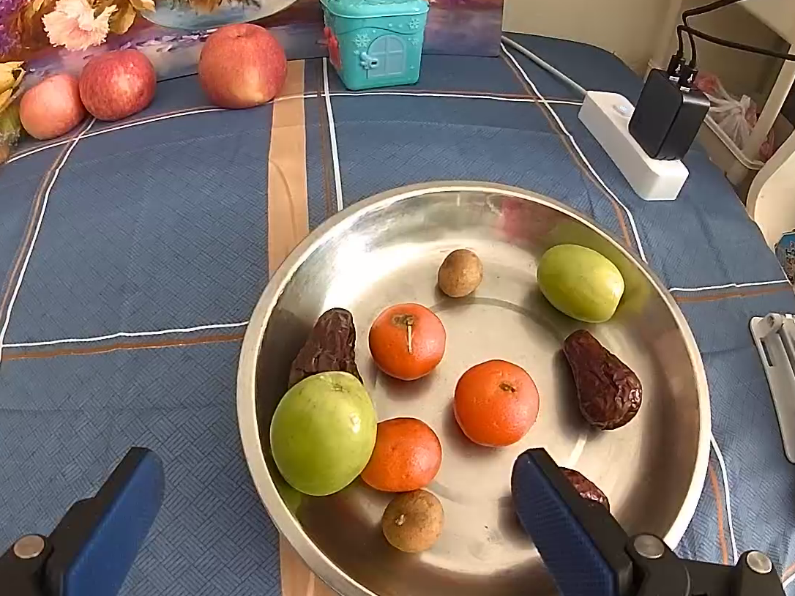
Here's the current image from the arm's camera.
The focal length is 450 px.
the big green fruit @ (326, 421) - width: 3.9 cm
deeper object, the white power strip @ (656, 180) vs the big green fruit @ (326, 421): the white power strip
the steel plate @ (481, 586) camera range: 16.4 cm
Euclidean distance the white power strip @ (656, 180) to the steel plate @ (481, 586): 31.2 cm
